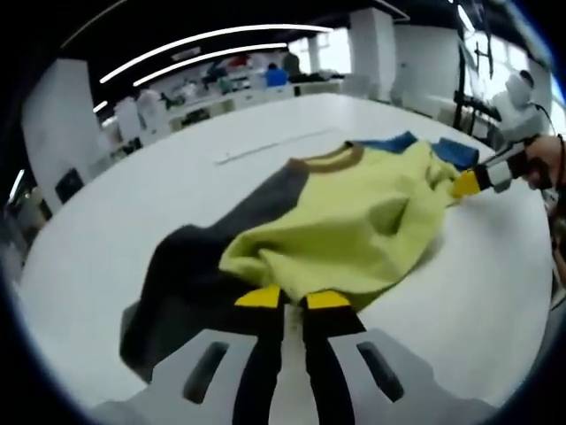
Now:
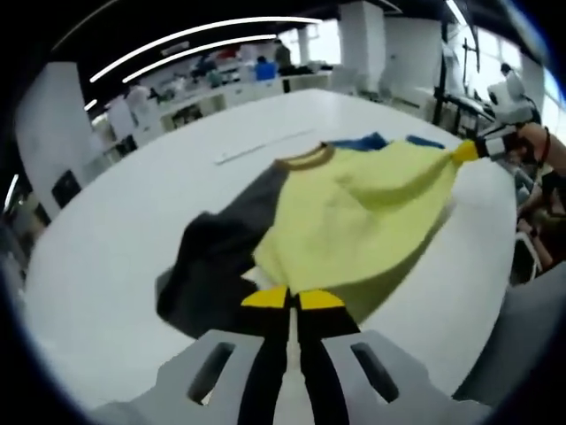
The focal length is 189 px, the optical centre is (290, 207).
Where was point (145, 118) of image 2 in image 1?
[152, 120]
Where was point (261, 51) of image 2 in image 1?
[271, 59]
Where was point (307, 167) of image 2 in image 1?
[331, 169]
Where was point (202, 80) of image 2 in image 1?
[212, 86]
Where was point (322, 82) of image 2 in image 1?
[333, 89]
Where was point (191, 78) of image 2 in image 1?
[202, 84]
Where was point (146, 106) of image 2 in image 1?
[154, 108]
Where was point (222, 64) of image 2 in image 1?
[233, 71]
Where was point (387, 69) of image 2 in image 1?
[398, 78]
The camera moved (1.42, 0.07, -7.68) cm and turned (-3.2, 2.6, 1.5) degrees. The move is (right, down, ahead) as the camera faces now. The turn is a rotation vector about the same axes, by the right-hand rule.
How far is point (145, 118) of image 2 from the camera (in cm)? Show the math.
Match in image 1: (152, 120)
Lens distortion: too large to triangulate
Depth ~ 144.7 cm
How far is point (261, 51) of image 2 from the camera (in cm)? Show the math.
Match in image 1: (271, 59)
Lens distortion: too large to triangulate
Depth ~ 418.9 cm
